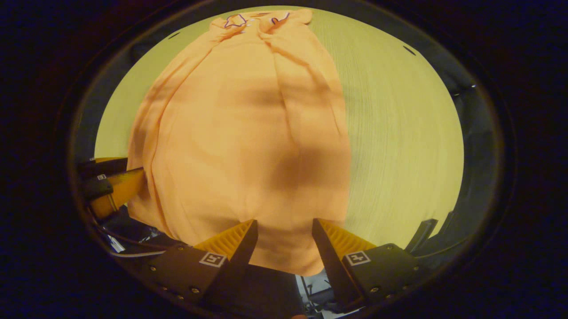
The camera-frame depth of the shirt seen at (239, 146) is 5 inches.
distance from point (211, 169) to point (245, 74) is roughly 5 inches
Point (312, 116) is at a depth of 5 inches.
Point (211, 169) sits 5 inches from the camera.
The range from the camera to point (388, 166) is 5 inches.
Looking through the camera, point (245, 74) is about 5 inches away.
